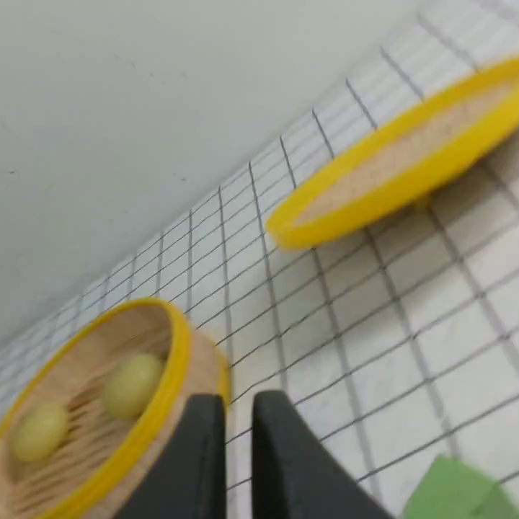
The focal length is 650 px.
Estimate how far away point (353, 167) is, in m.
0.533
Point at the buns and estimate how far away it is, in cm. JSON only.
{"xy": [41, 429], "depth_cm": 55.1}
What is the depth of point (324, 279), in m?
0.520
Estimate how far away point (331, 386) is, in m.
0.440
